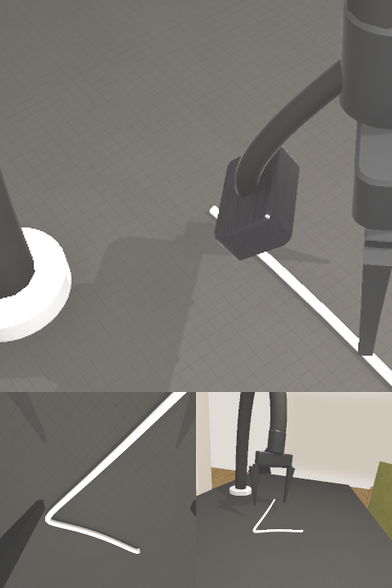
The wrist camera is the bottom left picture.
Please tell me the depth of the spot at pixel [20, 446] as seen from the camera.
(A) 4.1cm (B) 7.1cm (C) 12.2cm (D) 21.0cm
(C)
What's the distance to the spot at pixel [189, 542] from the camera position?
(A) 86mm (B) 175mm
(B)
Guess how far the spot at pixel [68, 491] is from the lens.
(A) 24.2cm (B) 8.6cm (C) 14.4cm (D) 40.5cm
(C)
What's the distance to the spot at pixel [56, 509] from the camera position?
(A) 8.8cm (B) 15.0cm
(B)
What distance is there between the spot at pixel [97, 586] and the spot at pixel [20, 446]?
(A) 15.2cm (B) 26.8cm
(B)
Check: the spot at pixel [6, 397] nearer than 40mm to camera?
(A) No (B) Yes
(A)
